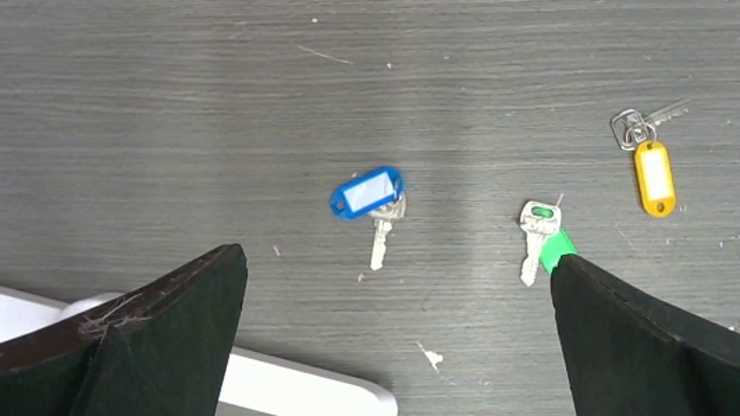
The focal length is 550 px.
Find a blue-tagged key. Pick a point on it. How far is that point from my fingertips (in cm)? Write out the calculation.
Where the fingertips would meet: pixel (396, 259), depth: about 14.9 cm
Blue-tagged key: pixel (374, 188), depth: about 34.1 cm
Forward = object depth - fingertip depth = 34.1 - 14.9 = 19.2 cm
Right of the fingertips: about -1.7 cm
Down from the fingertips: about -2.2 cm
Distance = sqrt(forward^2 + right^2 + down^2) = sqrt(19.2^2 + (-1.7)^2 + (-2.2)^2) = 19.4 cm
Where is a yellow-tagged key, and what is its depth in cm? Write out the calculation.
Pixel: (650, 159)
Edges: (649, 140), (661, 216)
Size in the image = sqrt((661 - 649)^2 + (216 - 140)^2) = 77 px
Real size: about 4.8 cm
Distance from the camera = focal length * real size / size in the image = 550 * 4.8 / 77 = 34.3 cm
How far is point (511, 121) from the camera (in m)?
0.346
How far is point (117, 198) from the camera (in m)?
0.352
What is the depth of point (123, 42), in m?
0.351
